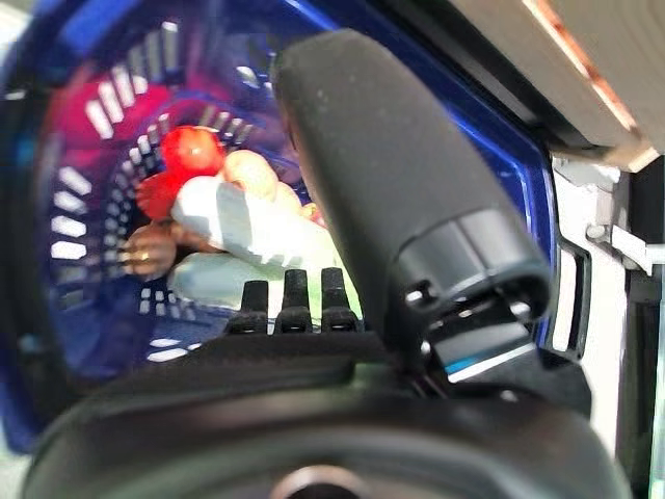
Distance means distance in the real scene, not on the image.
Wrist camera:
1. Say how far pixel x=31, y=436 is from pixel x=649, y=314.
1.661 m
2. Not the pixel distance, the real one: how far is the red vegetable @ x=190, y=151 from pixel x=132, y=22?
0.154 m
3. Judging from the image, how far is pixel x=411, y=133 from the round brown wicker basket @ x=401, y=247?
not in this picture
